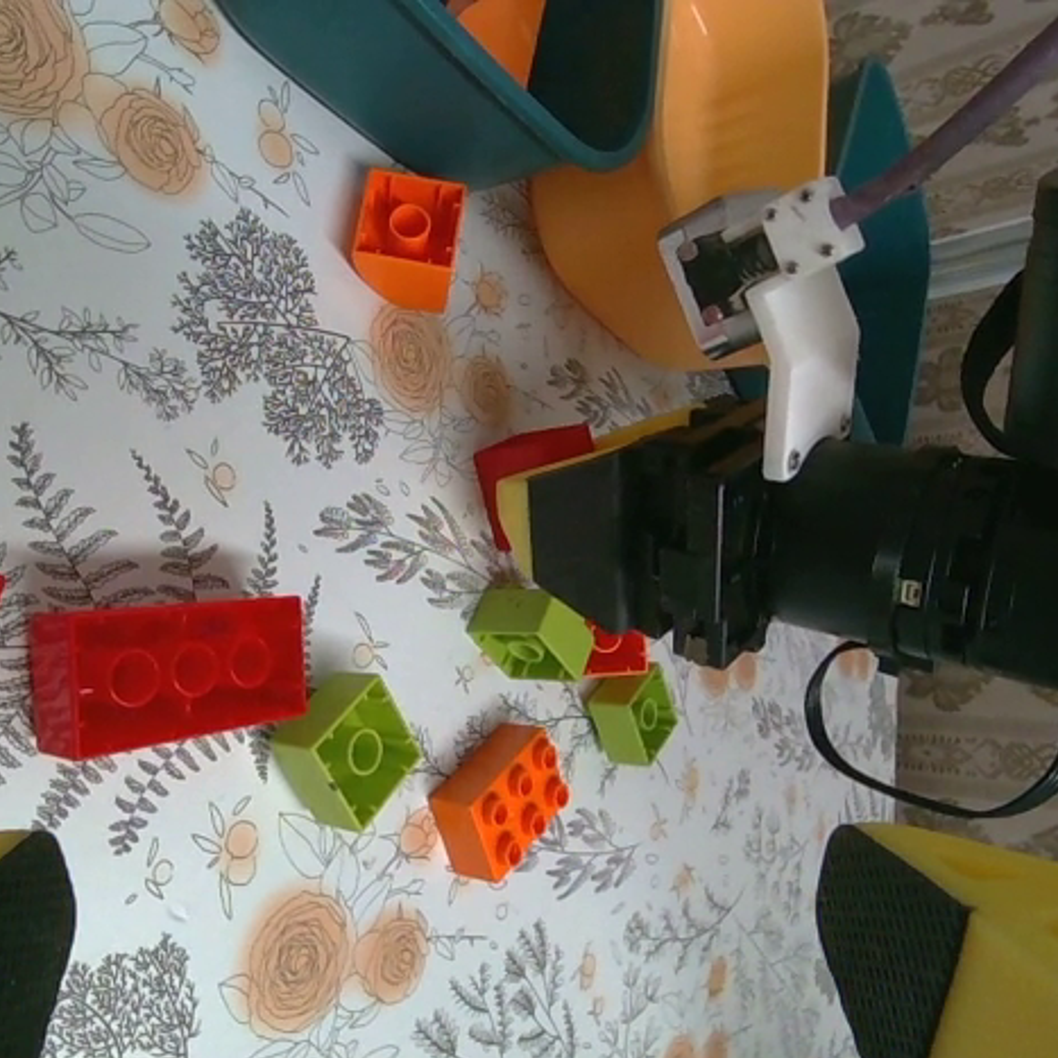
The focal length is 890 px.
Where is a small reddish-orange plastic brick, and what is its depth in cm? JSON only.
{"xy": [501, 798], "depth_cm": 29.6}
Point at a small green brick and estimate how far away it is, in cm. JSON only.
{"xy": [345, 753], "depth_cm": 24.4}
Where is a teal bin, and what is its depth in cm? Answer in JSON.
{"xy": [397, 66], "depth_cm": 24.6}
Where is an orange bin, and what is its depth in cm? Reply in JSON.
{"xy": [739, 125], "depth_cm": 47.3}
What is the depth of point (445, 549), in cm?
31.0
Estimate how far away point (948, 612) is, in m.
0.219
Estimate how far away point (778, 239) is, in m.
0.215
